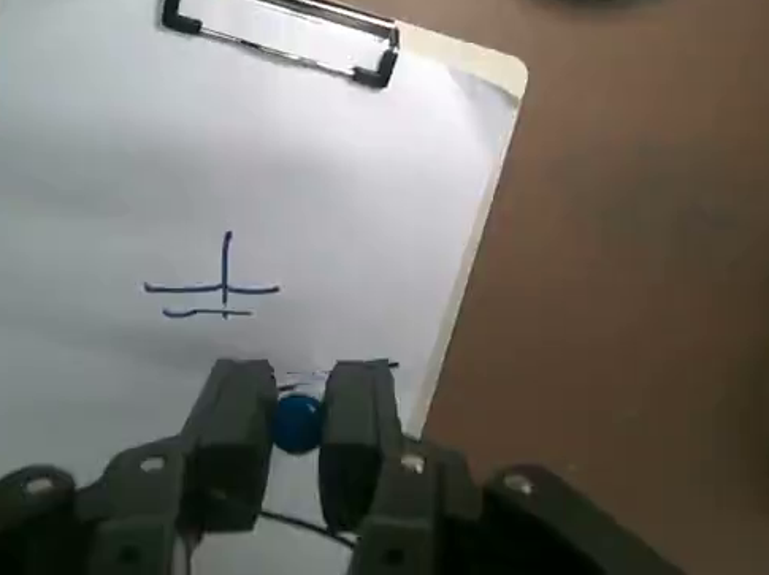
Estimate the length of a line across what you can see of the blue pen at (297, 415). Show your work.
Actual span ~ 1.3 cm
Opposite edges: (297, 393), (297, 453)
Apparent span = 453 - 393 = 60 px
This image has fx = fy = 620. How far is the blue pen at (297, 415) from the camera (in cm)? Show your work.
Depth = focal length * actual span / apparent span = 620 * 1.3 / 60 = 13.4 cm
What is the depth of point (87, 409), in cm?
26.6
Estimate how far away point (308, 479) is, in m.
0.292
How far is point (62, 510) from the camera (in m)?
0.090
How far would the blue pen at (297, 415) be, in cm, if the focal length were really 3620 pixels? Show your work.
Depth = focal length * actual span / apparent span = 3620 * 1.3 / 60 = 78.4 cm
